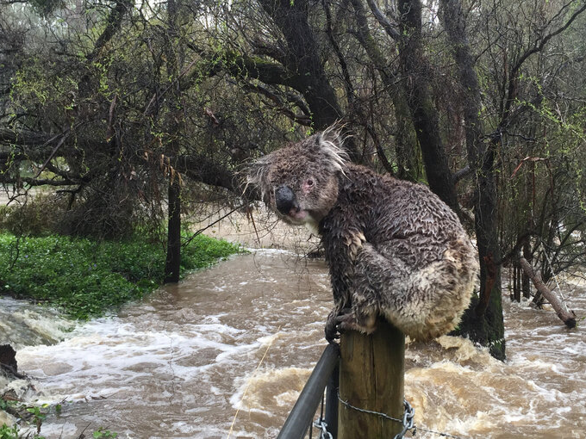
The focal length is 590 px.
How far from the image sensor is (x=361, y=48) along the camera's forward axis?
744cm

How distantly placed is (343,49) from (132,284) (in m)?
7.09

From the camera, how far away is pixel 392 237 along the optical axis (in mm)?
2249

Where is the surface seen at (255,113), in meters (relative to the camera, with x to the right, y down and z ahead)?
(-0.43, -1.24, 6.90)

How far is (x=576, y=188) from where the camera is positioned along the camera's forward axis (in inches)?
282

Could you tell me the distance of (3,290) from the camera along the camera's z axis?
418 inches

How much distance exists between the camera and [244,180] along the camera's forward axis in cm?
281

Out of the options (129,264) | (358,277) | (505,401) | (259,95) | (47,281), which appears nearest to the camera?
(358,277)

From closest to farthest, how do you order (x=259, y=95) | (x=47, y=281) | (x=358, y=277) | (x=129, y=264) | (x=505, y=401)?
1. (x=358, y=277)
2. (x=505, y=401)
3. (x=259, y=95)
4. (x=47, y=281)
5. (x=129, y=264)

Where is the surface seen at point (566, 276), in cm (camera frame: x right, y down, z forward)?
(542, 114, 1127)

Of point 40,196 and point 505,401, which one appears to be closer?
point 505,401

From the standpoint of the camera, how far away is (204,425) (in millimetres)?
6150

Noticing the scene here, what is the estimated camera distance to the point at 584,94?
9.00 meters

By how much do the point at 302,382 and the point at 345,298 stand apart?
4.97 meters

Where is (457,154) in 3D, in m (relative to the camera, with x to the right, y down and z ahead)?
(2.14, -0.85, 7.51)

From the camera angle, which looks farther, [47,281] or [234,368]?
[47,281]

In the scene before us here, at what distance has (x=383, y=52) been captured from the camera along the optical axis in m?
7.07

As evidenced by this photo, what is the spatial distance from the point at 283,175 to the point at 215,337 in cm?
747

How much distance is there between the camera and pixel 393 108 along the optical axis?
6843 millimetres

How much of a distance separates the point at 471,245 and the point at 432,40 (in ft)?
16.9

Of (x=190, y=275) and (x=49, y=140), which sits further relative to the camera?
(x=190, y=275)

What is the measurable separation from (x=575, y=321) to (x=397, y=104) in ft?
18.2

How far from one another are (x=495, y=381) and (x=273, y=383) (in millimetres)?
2574
